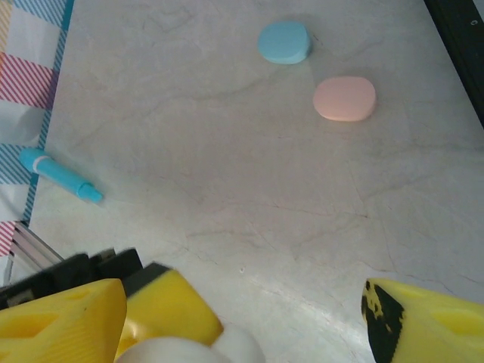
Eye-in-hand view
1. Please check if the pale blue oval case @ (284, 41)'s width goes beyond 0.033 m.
Yes.
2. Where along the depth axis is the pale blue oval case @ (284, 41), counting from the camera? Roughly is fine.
0.32 m.
